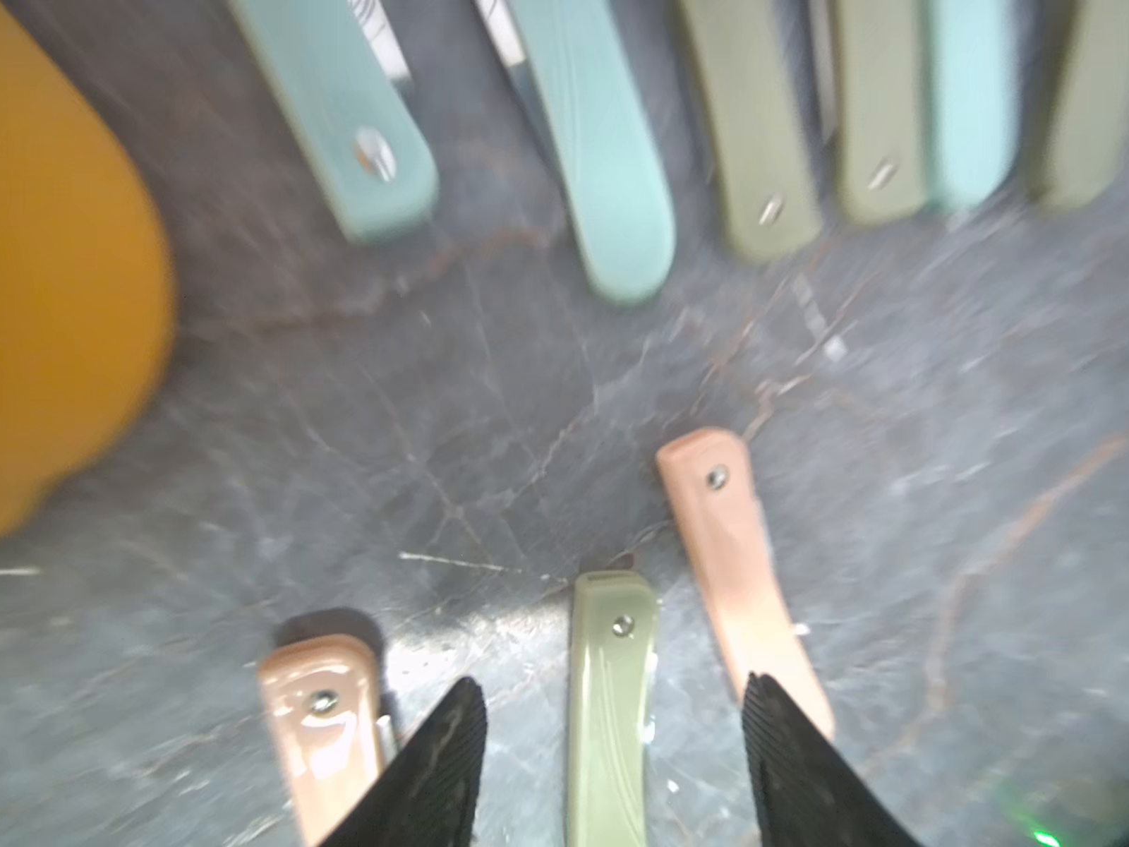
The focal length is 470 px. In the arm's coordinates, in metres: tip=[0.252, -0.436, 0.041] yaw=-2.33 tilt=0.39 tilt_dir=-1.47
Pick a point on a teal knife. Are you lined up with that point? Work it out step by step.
Teal knife: pixel (351, 121)
Spot straight below the gripper: (584, 623)
Gap right in the image ≈ -0.043 m
Gap up in the image ≈ 0.104 m
Image right, in the arm's axes = (cos(yaw), sin(yaw)) = (cos(-2.33), sin(-2.33)) = (-0.688, -0.725)
Image up, in the arm's axes = (-sin(yaw), cos(yaw)) = (0.725, -0.688)
Move = gap right * image right + gap up * image up = -0.043 * (-0.688, -0.725) + 0.104 * (0.725, -0.688) = (0.105, -0.040) m
New position = tip + move = (0.252, -0.436) + (0.105, -0.040) = (0.357, -0.476) m
Distance to move = sqrt(0.105^2 + (-0.040)^2) = 0.112 m
Lined up (within 0.02 m)? 0.112 >= 0.02, so no
